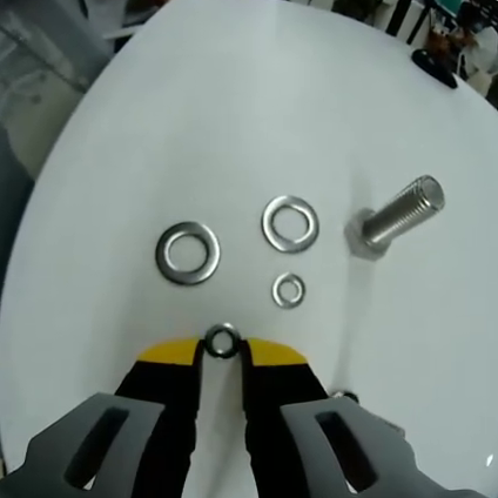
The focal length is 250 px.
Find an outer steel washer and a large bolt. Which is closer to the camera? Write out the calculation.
Outer steel washer: at (195, 229), depth ≈ 14.1 cm
Large bolt: at (372, 229), depth ≈ 11.8 cm
Compare the depths: 11.8 < 14.1
Answer: large bolt
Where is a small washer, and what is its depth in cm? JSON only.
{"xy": [287, 278], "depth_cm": 13.2}
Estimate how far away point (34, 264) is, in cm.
13.6
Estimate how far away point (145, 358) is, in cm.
8.3
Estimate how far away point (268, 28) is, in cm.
22.7
